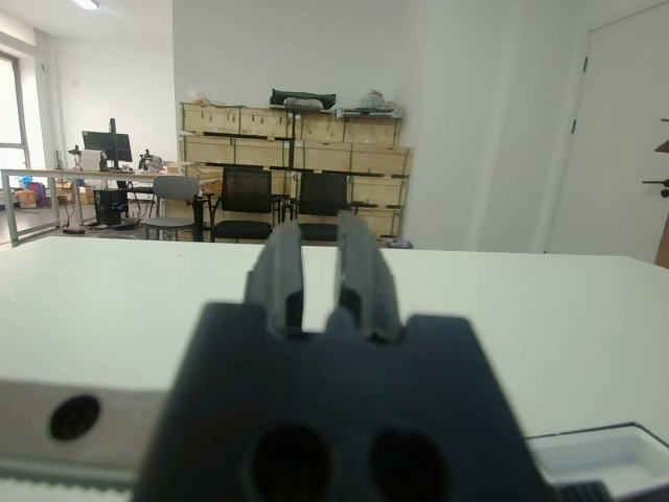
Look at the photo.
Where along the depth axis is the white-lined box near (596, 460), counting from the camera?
18 cm
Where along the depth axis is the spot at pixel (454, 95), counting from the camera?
251 cm
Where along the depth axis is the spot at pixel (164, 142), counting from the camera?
353 cm
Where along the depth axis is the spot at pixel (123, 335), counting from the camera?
30 cm
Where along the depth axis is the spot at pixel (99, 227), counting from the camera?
324 cm
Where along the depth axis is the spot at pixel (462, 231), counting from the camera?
275 cm
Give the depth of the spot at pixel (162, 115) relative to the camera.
346 cm
